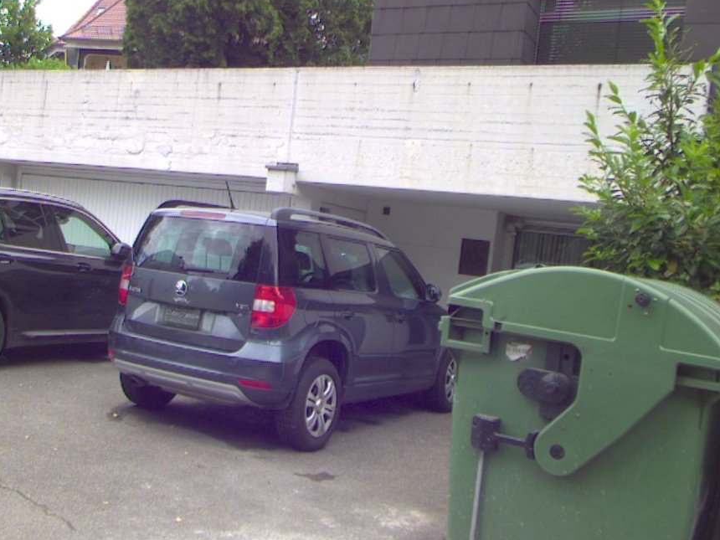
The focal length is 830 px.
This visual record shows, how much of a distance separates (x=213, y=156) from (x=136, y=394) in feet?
15.2

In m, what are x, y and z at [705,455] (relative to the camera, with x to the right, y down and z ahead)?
(1.18, 0.62, 3.03)

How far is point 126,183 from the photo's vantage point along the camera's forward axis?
38.4 feet

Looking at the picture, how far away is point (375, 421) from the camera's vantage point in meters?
7.46

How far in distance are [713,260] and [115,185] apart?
9.19m

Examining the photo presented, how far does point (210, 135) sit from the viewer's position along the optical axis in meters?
10.4

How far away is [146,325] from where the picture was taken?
19.5 feet

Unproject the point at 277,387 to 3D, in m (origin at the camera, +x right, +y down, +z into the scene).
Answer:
(-0.57, 0.77, 5.57)

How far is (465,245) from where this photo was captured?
11.4 m

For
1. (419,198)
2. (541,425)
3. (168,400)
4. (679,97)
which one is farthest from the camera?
(419,198)

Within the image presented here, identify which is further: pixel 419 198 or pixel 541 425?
pixel 419 198

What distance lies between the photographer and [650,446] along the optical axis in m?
3.08

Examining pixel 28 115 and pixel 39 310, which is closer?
pixel 39 310

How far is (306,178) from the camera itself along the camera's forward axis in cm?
985

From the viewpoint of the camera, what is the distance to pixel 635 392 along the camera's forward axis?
9.92ft

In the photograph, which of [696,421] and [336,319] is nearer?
[696,421]

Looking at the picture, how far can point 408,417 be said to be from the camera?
7729 millimetres

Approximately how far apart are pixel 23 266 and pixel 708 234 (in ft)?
18.7

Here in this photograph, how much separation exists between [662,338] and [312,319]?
3.06 metres

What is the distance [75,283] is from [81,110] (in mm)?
4358

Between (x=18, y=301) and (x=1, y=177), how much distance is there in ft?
20.8

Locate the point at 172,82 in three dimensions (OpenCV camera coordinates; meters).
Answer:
(-2.48, -2.37, 10.67)

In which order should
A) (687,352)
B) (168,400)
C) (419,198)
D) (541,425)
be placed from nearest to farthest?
(687,352) → (541,425) → (168,400) → (419,198)
